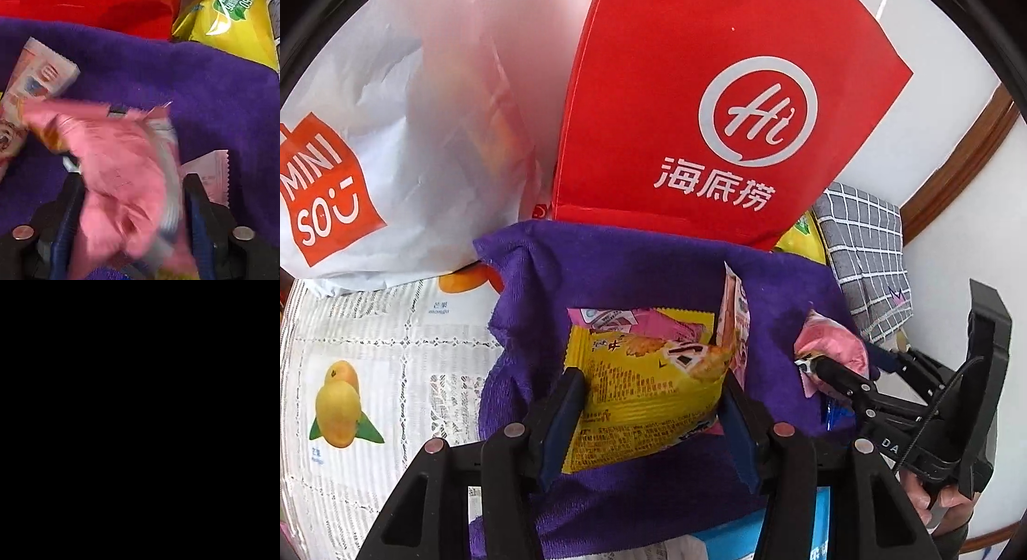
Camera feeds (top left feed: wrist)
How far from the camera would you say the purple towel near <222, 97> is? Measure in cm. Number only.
18.3
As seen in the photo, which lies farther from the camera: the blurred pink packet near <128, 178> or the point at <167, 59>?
point at <167, 59>
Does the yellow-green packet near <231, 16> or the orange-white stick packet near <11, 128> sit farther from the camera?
yellow-green packet
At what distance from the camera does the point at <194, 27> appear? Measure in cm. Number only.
20.0
